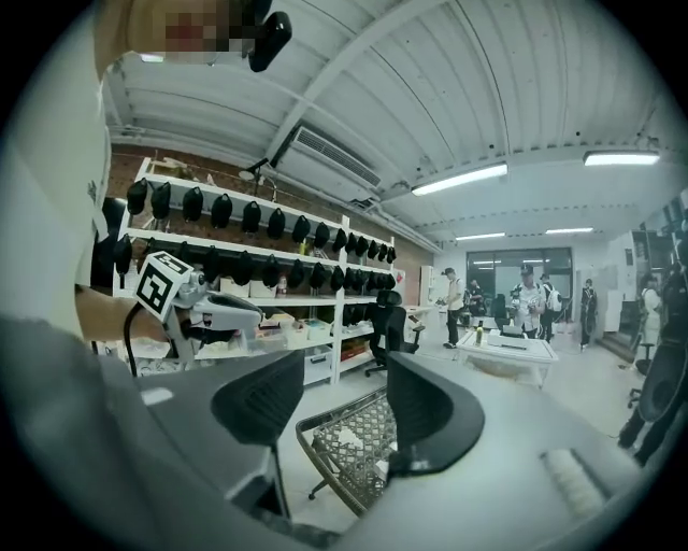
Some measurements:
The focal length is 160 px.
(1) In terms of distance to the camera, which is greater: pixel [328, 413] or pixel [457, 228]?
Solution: pixel [457, 228]
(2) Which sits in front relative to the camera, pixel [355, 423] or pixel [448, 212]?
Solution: pixel [355, 423]
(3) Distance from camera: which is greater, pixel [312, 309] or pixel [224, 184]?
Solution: pixel [312, 309]
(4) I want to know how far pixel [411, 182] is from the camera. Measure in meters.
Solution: 2.27
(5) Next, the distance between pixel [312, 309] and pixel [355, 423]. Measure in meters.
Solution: 1.74
